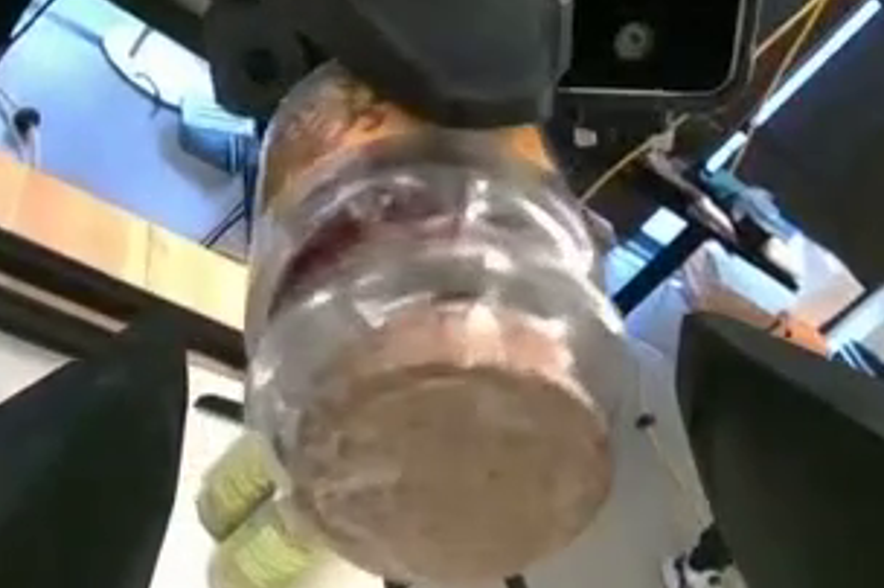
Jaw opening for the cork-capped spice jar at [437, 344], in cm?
4.1 centimeters.
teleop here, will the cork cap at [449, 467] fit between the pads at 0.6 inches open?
Nope.
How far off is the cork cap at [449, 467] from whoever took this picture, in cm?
9.3 centimeters.
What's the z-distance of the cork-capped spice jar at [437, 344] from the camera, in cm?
9.0 centimeters.
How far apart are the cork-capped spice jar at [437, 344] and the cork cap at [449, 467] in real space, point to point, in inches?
0.5 inches.
